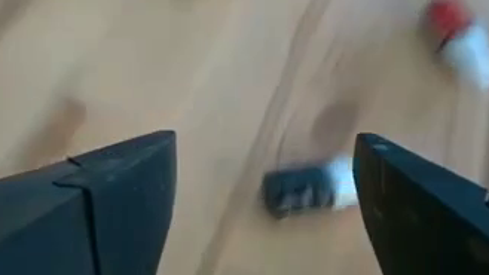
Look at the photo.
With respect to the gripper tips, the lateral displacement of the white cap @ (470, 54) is 10 cm to the right.
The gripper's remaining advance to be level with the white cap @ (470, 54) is 12 cm.
